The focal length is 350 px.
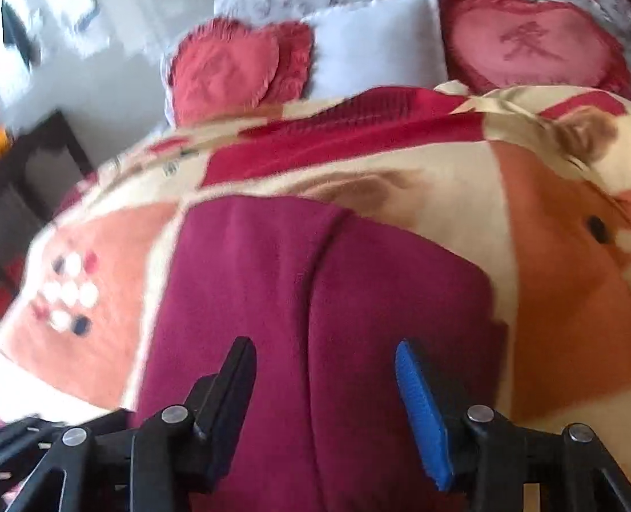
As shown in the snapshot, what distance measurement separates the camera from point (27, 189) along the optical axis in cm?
181.1

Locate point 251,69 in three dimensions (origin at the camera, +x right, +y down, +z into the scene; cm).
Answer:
(-13.7, -39.7, 66.8)

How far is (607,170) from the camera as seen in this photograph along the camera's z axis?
0.908 feet

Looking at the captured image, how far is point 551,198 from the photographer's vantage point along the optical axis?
224 mm

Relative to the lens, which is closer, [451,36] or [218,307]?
[218,307]

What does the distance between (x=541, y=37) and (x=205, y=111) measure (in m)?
0.737

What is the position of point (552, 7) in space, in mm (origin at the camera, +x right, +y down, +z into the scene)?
(509, -539, 486)

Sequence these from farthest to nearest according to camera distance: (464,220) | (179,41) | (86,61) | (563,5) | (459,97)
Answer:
1. (86,61)
2. (179,41)
3. (563,5)
4. (459,97)
5. (464,220)

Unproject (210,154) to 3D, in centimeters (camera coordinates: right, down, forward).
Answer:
(-13.2, -12.8, 41.8)

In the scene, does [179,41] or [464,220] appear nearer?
[464,220]

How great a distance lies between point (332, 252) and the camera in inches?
7.21

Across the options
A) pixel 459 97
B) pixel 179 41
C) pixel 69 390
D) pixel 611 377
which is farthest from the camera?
pixel 179 41

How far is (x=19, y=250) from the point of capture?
1.814 m

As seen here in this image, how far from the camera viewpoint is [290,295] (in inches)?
6.85

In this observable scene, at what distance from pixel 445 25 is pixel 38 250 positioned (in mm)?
927

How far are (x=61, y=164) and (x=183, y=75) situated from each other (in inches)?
55.61

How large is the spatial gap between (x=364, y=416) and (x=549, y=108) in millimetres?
442

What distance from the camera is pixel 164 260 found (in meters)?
0.329

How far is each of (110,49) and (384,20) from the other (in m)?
1.212

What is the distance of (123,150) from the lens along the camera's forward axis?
154.5cm

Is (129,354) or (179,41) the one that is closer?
(129,354)

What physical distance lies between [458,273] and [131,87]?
1598 millimetres

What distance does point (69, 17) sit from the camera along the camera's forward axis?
39.34 inches
